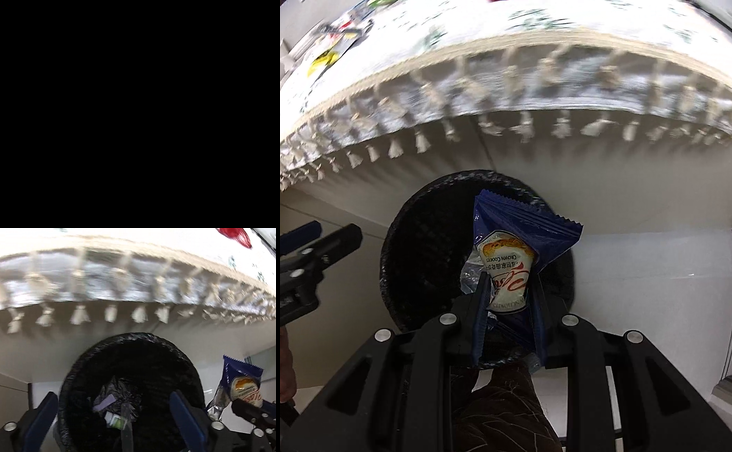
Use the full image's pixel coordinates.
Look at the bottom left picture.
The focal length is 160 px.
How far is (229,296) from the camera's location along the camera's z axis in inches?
6.07

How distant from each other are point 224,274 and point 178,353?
8.28 inches

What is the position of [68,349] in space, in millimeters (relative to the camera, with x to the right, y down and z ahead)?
(-147, 19, 320)

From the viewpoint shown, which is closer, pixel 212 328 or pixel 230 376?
pixel 230 376

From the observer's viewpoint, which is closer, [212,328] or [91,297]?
[91,297]

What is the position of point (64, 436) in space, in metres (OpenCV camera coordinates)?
(-0.113, 0.152, 0.204)

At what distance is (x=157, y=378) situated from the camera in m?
0.41

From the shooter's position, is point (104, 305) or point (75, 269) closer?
point (75, 269)

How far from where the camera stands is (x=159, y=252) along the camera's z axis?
0.10 metres

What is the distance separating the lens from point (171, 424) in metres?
0.35

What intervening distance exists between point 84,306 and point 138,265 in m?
0.06

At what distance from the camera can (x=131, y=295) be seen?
0.448 feet

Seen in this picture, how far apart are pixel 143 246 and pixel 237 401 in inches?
6.95

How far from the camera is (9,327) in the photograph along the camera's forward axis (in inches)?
4.80

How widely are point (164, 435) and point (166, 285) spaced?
33.9cm

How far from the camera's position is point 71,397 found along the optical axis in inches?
9.48

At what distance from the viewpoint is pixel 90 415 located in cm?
37.2

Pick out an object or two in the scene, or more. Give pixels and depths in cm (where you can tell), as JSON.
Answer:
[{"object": "black-lined trash bin", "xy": [131, 398], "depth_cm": 49.6}, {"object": "clear spoon", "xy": [126, 436]}, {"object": "tasselled tablecloth", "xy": [88, 279], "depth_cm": 10.7}]
